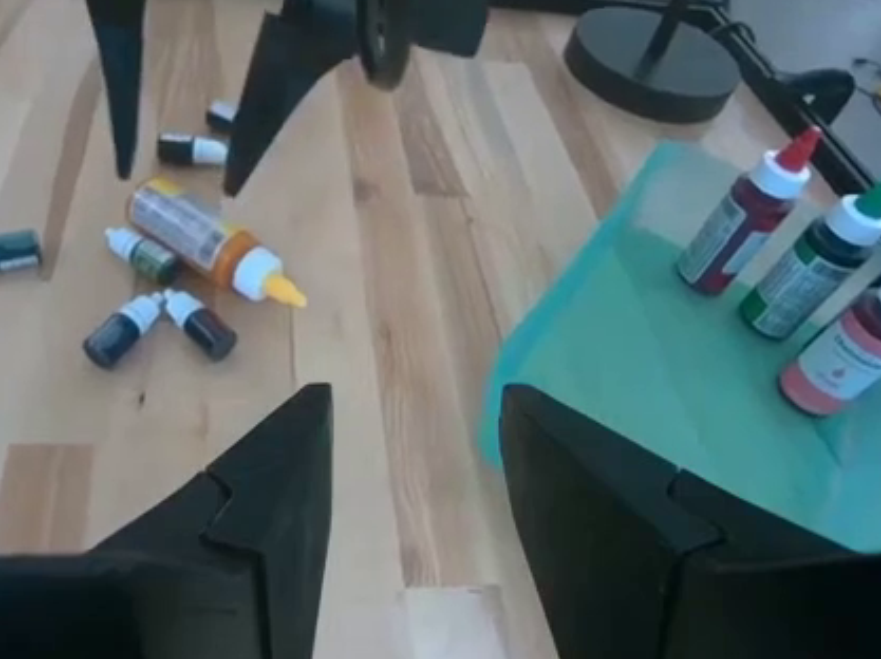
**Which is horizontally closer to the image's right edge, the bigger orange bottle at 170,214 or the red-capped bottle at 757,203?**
the red-capped bottle

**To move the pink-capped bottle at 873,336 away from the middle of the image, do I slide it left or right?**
right

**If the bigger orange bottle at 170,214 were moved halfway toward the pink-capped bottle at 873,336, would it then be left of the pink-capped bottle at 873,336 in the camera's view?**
yes

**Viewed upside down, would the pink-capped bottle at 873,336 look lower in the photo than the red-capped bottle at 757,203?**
no

